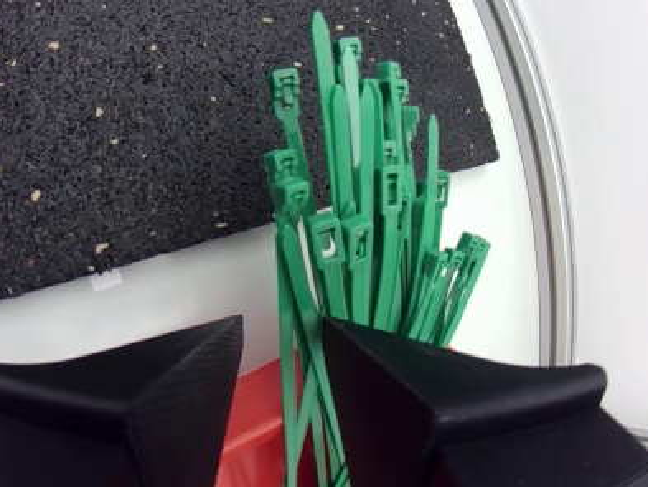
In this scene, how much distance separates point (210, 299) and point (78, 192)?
0.082 m

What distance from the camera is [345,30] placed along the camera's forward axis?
212 millimetres

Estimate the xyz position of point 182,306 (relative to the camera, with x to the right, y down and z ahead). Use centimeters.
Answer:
(-6.8, 3.1, 17.0)

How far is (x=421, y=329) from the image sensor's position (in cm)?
13.6

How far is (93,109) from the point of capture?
0.444 feet

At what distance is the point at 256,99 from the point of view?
17.9 cm

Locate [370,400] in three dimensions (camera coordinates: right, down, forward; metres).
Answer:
(0.009, 0.030, 0.068)

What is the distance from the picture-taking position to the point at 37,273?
0.124 meters

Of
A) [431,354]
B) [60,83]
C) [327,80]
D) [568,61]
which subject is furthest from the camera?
[568,61]

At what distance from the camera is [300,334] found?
11.2 cm

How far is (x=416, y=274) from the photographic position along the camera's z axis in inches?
5.11

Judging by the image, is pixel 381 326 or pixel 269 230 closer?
pixel 381 326

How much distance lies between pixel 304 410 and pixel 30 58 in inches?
7.50

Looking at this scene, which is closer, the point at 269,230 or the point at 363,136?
the point at 363,136

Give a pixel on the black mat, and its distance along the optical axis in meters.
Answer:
(23,96), 0.116 meters

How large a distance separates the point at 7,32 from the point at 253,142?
0.141 metres

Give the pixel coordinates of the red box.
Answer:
[251,453]

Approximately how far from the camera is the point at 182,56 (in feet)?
0.515

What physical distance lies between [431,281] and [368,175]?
1.81 inches
